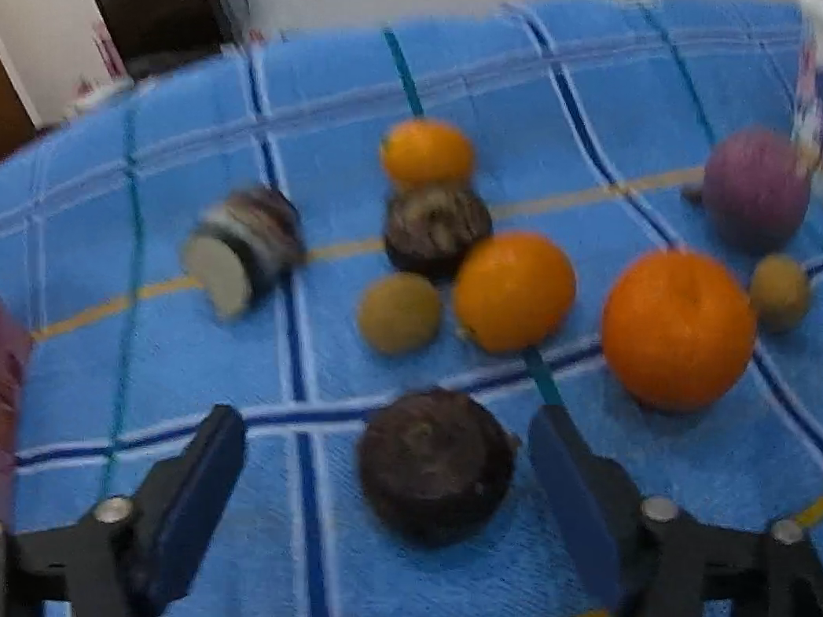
Prompt: If a robot misplaced the small orange at pixel x=515, y=288 onto the large orange at pixel x=676, y=323's location, which direction in the image fixes it, right or left?
Response: left

Prompt: Moving the center of a region of interest from the small orange at pixel x=515, y=288 over to the large orange at pixel x=676, y=323, is the horizontal move to the left or right?
Response: right

